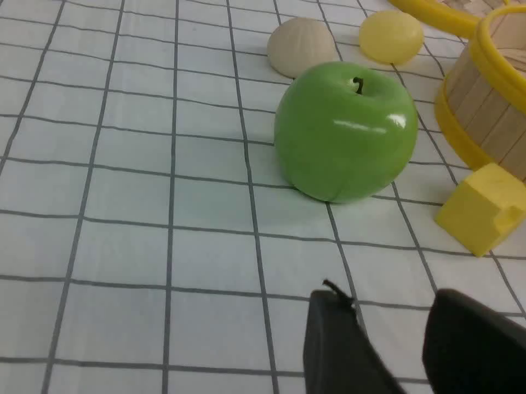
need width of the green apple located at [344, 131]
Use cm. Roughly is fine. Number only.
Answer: 8
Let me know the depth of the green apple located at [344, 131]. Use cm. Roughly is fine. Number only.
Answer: 26
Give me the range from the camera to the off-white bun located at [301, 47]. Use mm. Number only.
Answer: 381
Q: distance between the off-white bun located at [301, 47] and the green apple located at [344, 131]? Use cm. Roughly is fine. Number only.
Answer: 15
